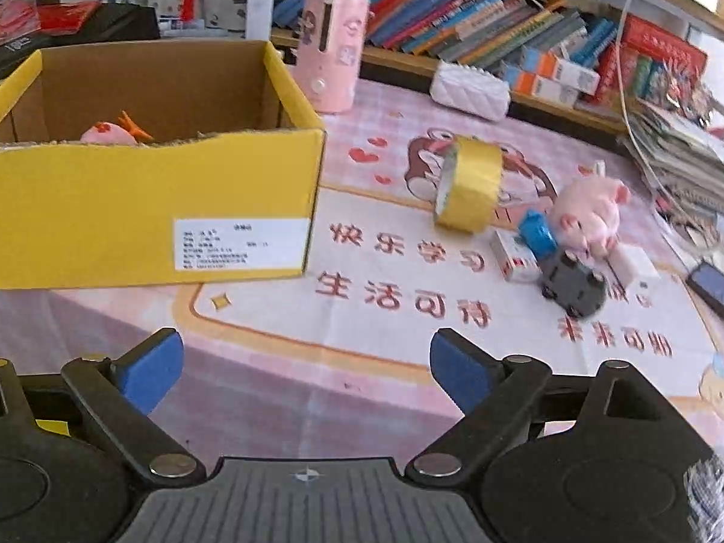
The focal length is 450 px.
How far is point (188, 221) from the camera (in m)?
0.271
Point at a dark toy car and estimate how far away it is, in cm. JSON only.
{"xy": [571, 288], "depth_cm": 31.6}
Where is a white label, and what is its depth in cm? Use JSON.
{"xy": [241, 244], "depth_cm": 29.2}
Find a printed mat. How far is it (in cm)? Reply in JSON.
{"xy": [381, 298], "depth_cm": 31.7}
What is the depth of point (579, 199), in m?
0.363
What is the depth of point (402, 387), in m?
0.258
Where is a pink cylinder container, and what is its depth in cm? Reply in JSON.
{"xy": [330, 47], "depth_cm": 52.0}
